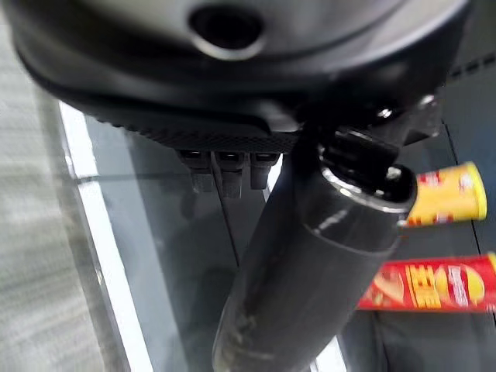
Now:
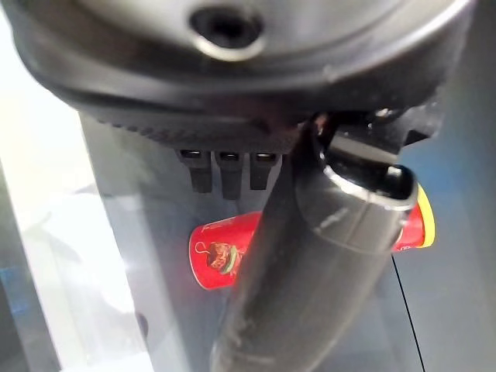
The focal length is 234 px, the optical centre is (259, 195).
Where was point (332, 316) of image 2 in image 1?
on the gripper
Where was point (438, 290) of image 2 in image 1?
out of view
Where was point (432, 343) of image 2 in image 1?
out of view
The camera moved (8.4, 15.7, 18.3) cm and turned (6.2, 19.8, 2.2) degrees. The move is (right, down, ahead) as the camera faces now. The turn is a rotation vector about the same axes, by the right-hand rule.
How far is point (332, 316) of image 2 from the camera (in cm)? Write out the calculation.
Same point in image 1: it moves with the camera, so can't triangulate
Estimated depth ≈ 7.1 cm
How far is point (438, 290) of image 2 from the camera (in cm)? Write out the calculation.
Same point in image 1: out of view, so can't triangulate
Estimated depth ≈ 32.5 cm
